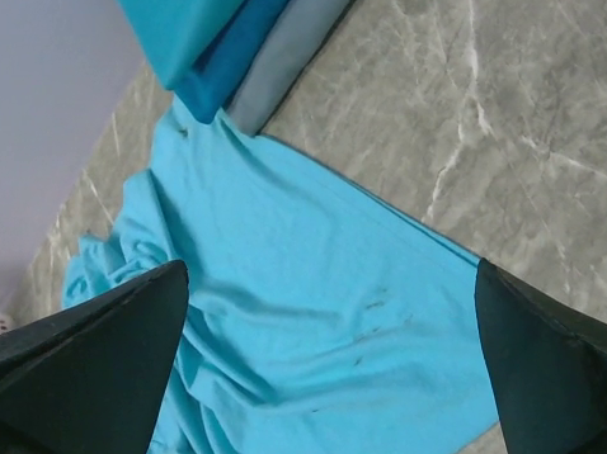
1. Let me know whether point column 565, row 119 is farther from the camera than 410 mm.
No.
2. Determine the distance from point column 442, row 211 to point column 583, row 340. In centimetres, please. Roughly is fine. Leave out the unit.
24
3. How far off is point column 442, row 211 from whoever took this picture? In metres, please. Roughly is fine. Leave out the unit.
0.31
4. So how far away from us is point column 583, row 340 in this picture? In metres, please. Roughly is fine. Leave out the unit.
0.08
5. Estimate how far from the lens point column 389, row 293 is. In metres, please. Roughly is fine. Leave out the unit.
0.34
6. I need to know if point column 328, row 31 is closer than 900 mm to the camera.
Yes.
